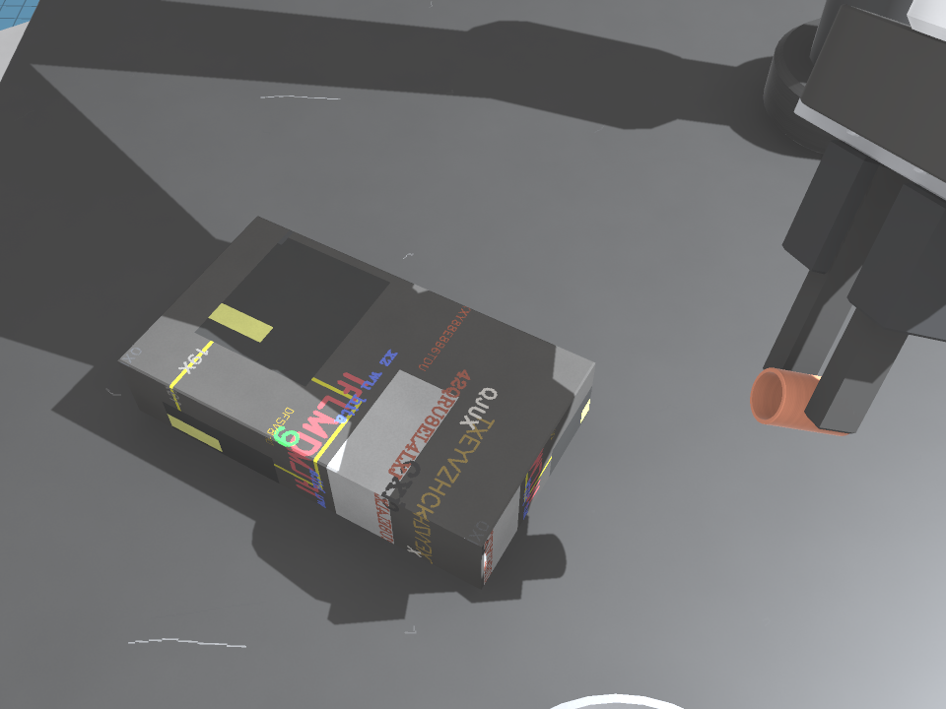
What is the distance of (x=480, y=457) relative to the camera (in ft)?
1.346

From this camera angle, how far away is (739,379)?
48.1 cm

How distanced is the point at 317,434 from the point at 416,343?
6.0cm

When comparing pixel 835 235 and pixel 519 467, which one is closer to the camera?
pixel 835 235

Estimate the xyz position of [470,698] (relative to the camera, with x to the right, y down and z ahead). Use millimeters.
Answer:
(-1, 129, 391)

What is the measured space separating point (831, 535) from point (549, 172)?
0.242m

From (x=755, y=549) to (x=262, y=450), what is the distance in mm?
206

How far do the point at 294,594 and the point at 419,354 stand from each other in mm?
110

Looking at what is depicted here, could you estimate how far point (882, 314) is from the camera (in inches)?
11.73

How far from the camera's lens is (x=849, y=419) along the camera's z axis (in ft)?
1.070

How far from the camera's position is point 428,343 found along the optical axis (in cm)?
44.5

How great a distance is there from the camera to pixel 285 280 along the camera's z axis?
0.466 meters

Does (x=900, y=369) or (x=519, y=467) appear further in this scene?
(x=900, y=369)

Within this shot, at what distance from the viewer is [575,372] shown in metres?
0.435

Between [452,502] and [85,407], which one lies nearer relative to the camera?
[452,502]

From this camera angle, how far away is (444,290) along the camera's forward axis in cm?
51.3

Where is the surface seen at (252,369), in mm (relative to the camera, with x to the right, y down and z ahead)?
(-92, 6, 436)
